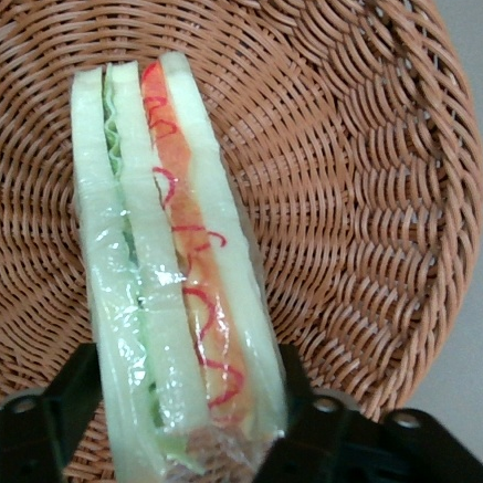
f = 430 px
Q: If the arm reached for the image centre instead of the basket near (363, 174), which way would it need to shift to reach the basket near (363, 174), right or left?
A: Right
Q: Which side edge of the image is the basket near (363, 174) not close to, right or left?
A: Left
